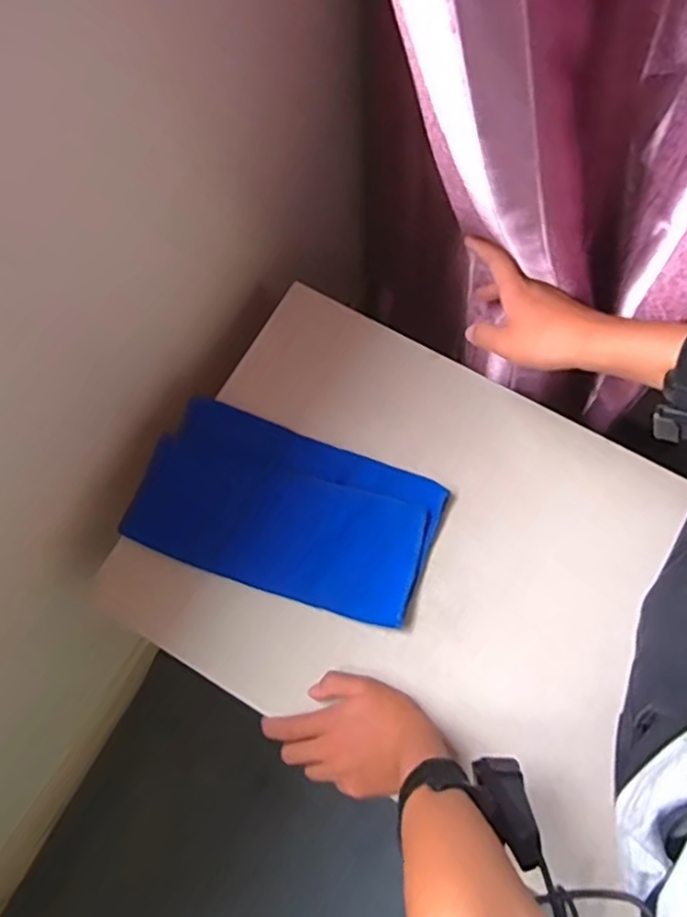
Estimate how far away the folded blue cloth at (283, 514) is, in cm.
61.7
